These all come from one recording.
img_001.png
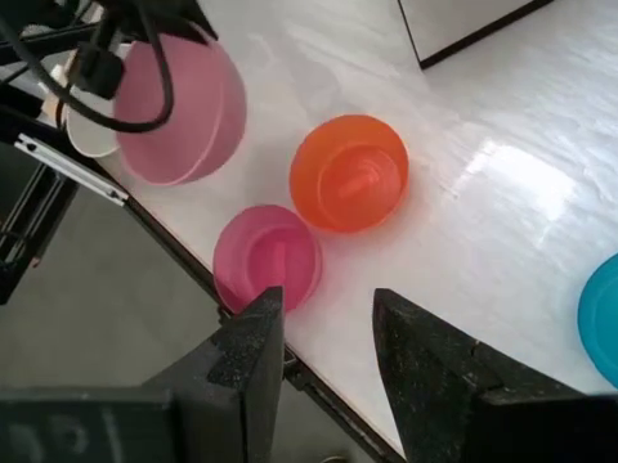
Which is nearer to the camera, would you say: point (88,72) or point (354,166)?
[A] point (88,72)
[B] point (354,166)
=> [A] point (88,72)
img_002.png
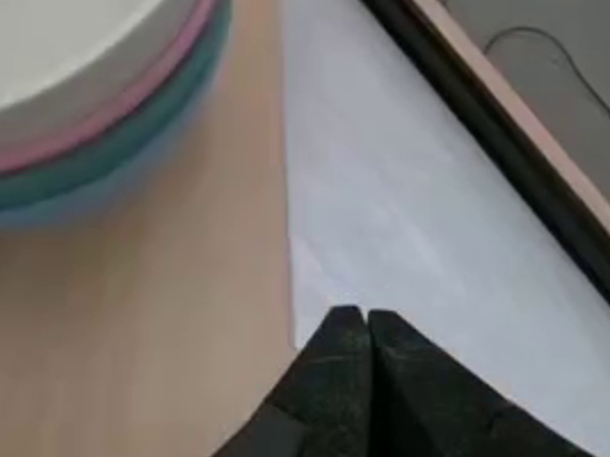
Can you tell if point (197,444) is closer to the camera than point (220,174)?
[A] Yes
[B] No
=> [A] Yes
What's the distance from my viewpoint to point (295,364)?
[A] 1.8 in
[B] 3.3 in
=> [B] 3.3 in
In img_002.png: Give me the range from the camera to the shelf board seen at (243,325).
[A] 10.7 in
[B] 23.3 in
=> [A] 10.7 in
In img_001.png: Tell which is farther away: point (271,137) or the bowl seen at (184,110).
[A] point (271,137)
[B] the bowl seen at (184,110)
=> [A] point (271,137)
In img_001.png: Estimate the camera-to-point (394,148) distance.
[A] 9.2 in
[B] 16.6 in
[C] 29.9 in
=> [B] 16.6 in
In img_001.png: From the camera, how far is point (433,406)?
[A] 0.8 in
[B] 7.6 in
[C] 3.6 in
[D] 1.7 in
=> [D] 1.7 in
